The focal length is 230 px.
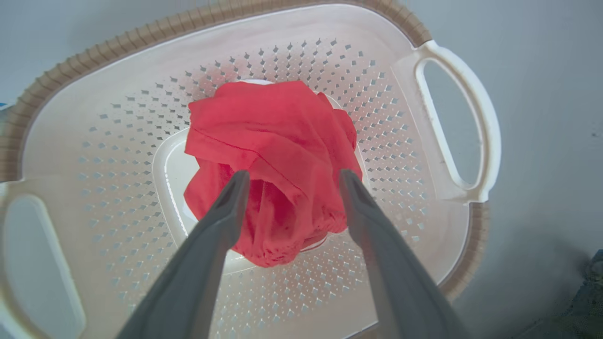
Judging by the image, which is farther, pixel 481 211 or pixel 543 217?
pixel 543 217

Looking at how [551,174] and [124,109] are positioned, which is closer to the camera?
[124,109]

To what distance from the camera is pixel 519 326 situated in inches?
13.12

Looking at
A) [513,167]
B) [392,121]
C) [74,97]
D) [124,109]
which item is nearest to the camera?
[74,97]

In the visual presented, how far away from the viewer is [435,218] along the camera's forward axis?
0.210 meters

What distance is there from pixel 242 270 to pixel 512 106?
1.448 feet

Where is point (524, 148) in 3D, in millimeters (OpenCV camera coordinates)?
(333, -24, 331)

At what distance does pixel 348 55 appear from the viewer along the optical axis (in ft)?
0.707

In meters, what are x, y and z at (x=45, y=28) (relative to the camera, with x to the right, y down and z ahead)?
(-0.212, -0.114, 0.181)

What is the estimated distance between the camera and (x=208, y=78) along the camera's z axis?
0.673ft

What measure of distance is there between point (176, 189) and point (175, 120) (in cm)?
8.3

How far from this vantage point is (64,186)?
160mm

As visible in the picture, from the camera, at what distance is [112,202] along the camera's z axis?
197 millimetres

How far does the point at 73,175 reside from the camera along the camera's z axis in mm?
167

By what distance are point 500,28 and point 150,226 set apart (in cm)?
53.1

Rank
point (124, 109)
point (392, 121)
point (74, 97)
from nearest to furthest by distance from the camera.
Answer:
1. point (74, 97)
2. point (124, 109)
3. point (392, 121)

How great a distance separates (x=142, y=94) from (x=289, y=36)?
0.422 ft

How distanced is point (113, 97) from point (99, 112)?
1.6cm

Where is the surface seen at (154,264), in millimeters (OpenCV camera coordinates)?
(-138, 95, 218)

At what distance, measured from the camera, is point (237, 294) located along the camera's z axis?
242 millimetres

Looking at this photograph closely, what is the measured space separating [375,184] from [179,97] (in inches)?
9.59

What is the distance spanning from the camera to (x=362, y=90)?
25.5 cm

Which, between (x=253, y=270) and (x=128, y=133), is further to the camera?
(x=253, y=270)
